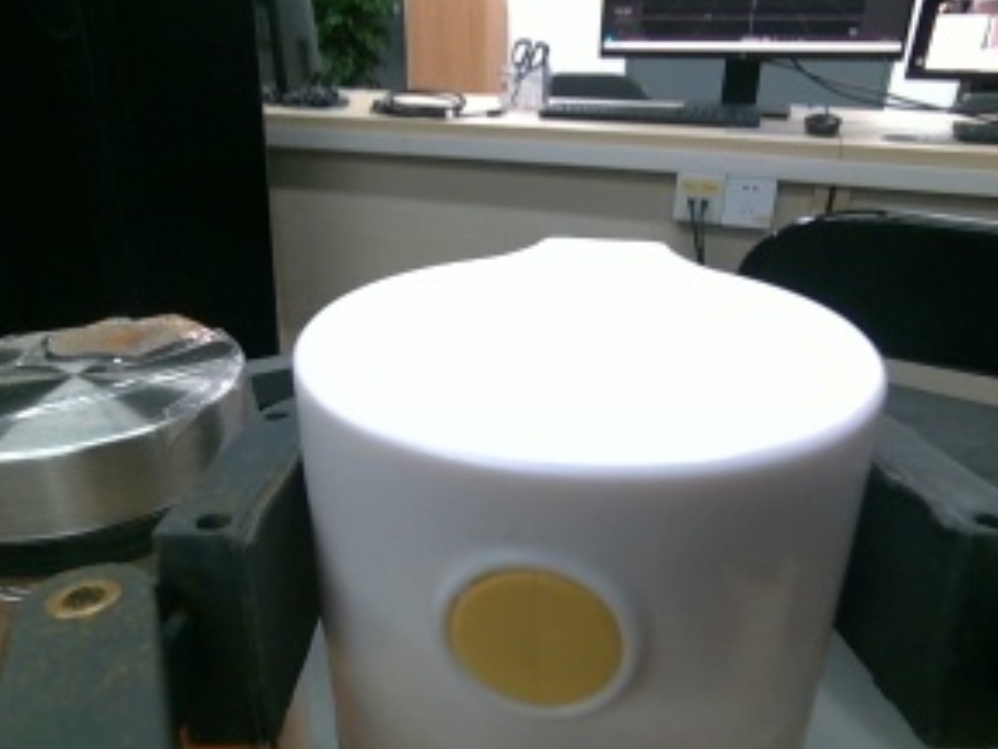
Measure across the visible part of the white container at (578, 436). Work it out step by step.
Physical span ≈ 5.3 cm
Opposite edges: (315, 526), (854, 526)
Span in the image = 854 - 315 = 539 px
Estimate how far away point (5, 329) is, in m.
1.403
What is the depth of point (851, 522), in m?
0.074
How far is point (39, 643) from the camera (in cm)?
6.1
